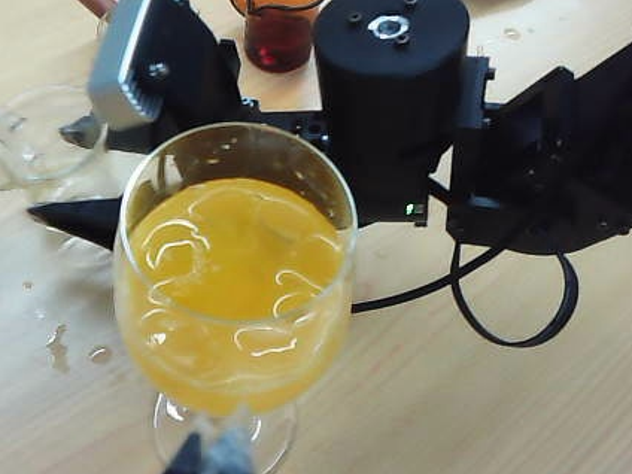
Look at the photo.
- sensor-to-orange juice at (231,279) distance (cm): 21
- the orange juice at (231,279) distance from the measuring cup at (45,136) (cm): 19
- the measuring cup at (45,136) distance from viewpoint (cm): 35
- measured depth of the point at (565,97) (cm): 26
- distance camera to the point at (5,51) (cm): 45
